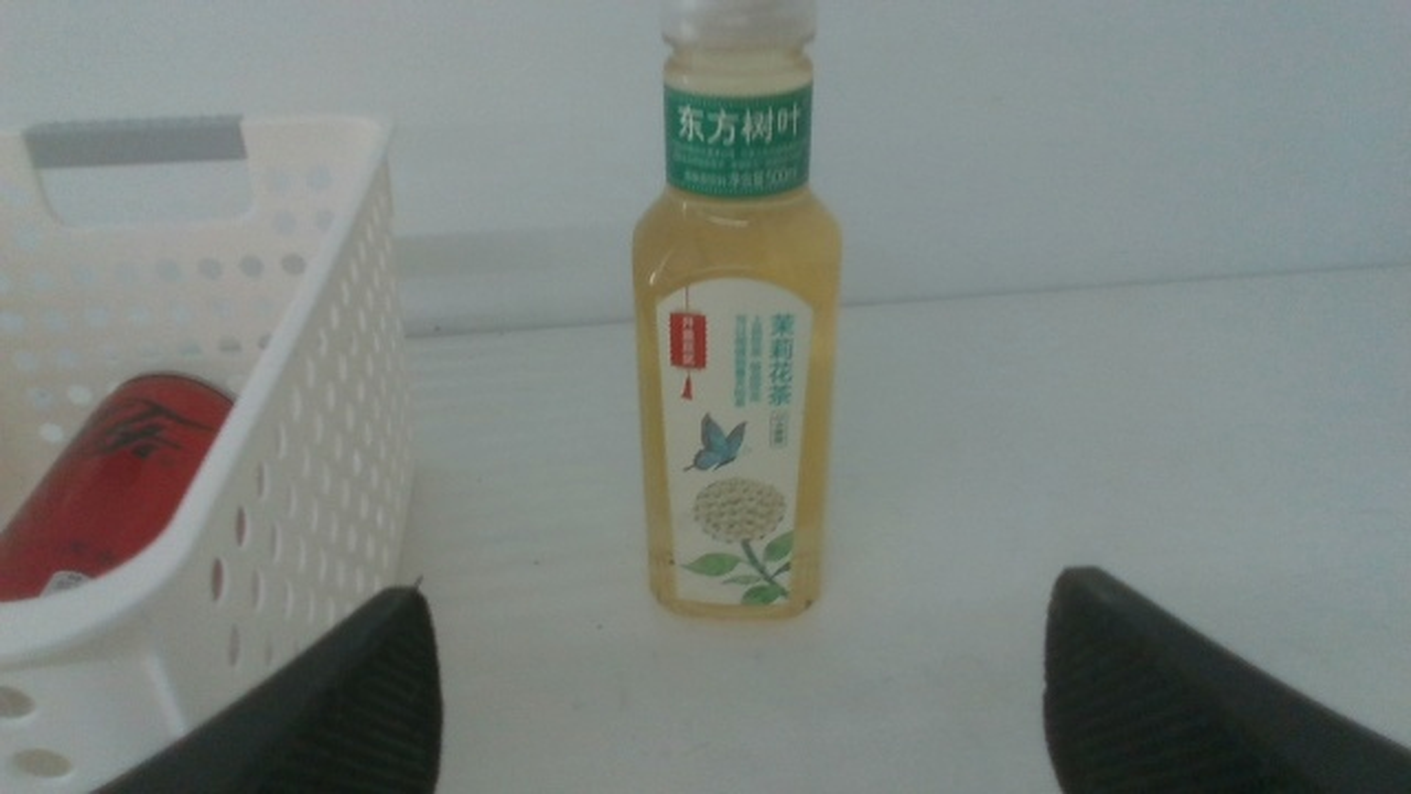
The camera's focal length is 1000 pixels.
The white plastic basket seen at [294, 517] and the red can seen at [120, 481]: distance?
~12.1 cm
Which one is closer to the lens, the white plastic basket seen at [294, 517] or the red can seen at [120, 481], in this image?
the white plastic basket
